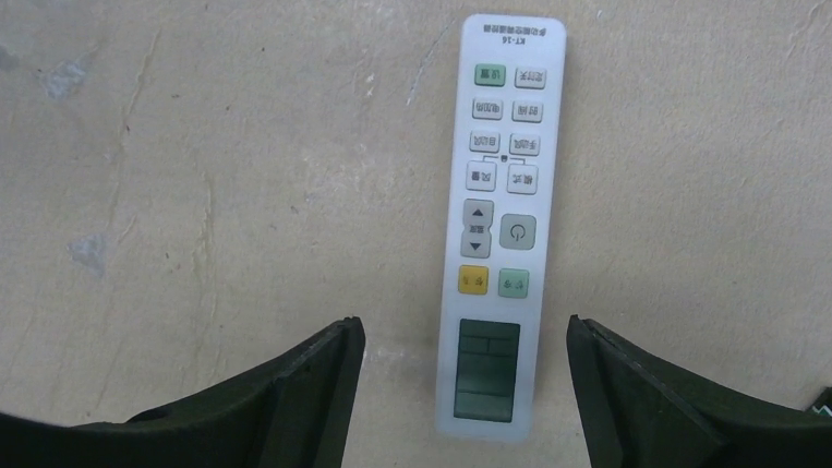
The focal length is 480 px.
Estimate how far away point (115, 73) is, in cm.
18.6
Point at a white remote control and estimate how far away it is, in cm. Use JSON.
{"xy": [511, 51], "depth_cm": 15.7}
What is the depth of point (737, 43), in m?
0.171
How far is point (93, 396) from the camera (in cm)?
20.0
